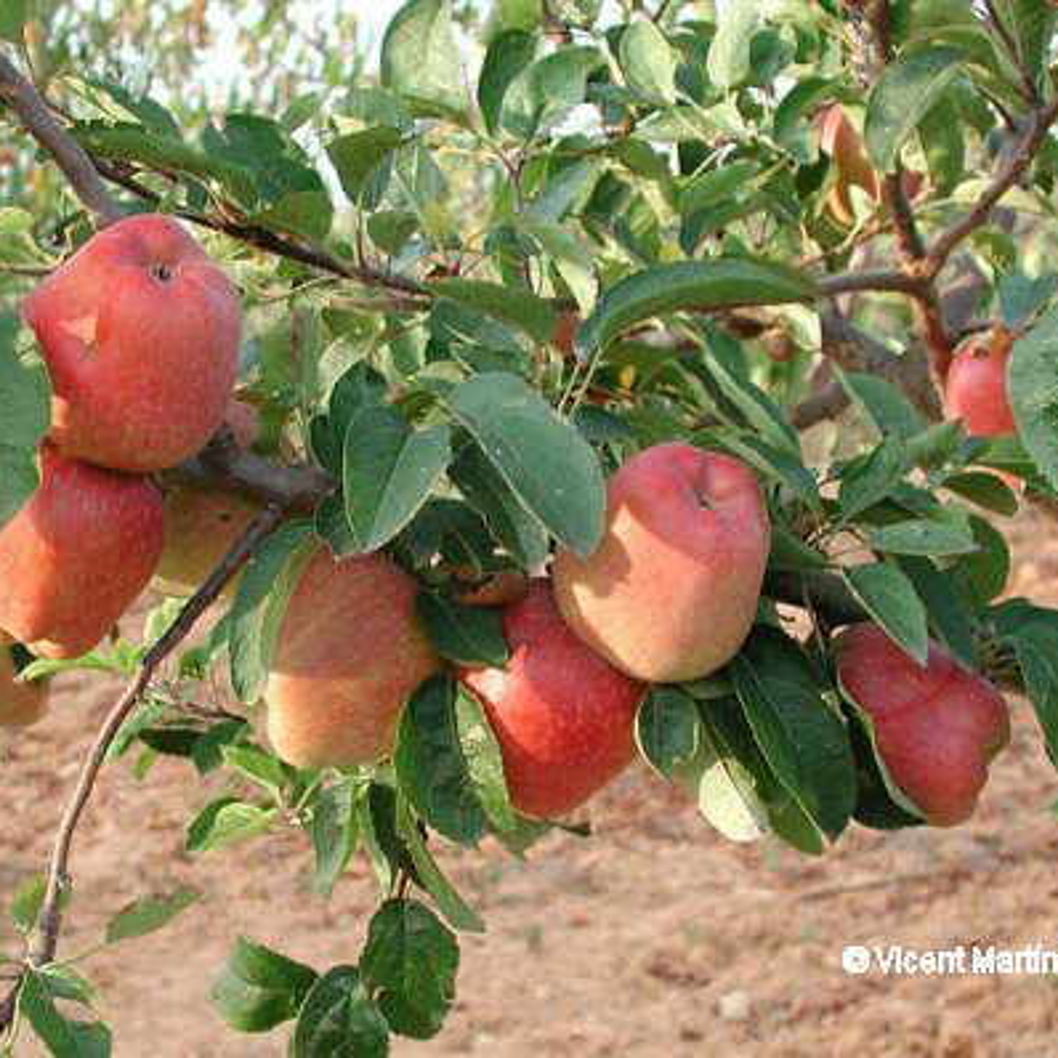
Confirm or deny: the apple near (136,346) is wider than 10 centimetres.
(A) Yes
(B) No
(B)
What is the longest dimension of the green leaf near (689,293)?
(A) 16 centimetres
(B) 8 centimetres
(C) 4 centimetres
(B)
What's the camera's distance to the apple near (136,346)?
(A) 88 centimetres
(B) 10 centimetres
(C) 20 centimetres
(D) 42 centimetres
(A)
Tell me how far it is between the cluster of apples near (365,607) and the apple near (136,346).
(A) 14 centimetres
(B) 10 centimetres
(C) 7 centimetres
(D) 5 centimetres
(A)
